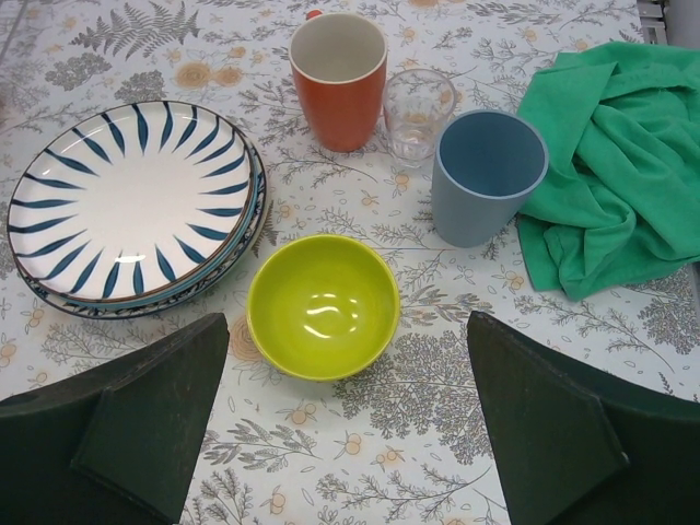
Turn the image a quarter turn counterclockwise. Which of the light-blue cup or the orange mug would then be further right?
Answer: the light-blue cup
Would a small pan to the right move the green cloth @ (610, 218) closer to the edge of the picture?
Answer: no
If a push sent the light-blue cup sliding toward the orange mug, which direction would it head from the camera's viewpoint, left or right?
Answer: left
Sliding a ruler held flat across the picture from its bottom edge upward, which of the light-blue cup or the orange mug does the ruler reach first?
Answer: the light-blue cup
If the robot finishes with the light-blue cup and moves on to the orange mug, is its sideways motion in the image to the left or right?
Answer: left
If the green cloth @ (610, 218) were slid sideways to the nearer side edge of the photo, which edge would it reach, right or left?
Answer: right
